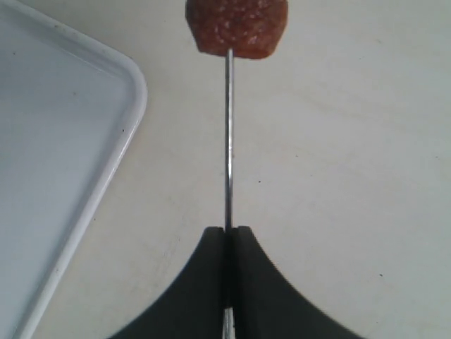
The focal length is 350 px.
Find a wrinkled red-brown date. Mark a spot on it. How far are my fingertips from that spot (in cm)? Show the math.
Where the fingertips would meet: at (229, 253), depth ≈ 12.0 cm
Wrinkled red-brown date: at (248, 26), depth ≈ 9.9 cm
Ahead = object depth - fingertip depth = 9.9 - 12.0 = -2.1 cm
Right of the fingertips ≈ 0.5 cm
Down from the fingertips ≈ -7.0 cm
Straight-line distance = √(ahead² + right² + down²) = √((-2.1)² + 0.5² + (-7.0)²) = 7.3 cm
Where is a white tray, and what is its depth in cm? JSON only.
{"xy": [74, 95], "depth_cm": 23.9}
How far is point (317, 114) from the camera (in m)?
0.190
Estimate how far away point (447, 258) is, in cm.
16.6
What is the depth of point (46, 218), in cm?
23.9
